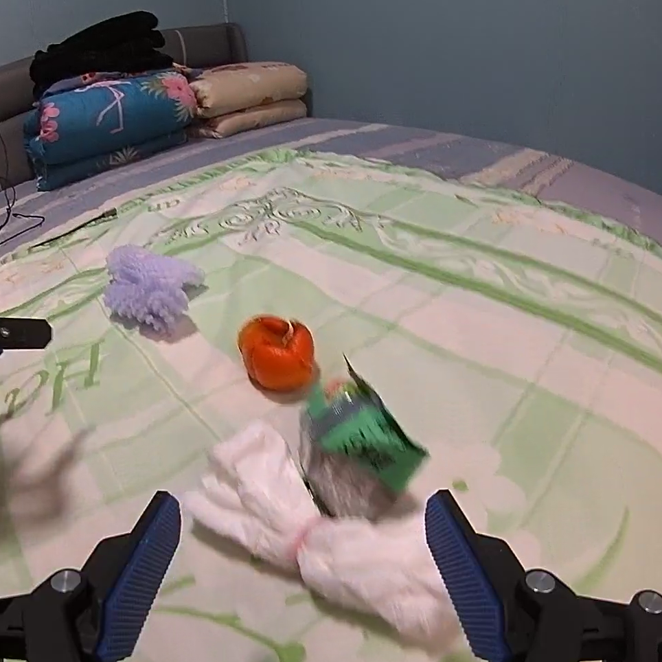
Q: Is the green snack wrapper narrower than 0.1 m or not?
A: Yes.
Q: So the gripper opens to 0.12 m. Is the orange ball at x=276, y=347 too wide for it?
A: No.
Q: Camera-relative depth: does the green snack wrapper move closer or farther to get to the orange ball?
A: Farther.
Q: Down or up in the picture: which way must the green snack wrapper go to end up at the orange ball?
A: Up.
